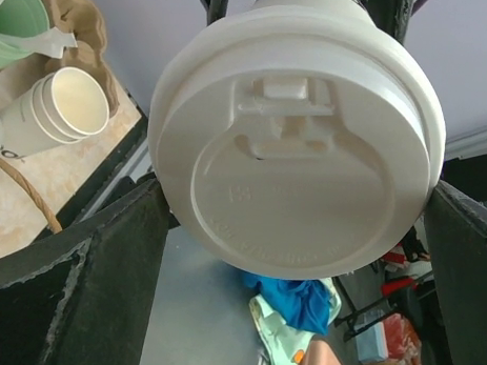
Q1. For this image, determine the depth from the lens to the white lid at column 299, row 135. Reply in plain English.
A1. About 12.4cm.

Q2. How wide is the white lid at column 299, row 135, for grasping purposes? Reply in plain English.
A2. 8.5cm

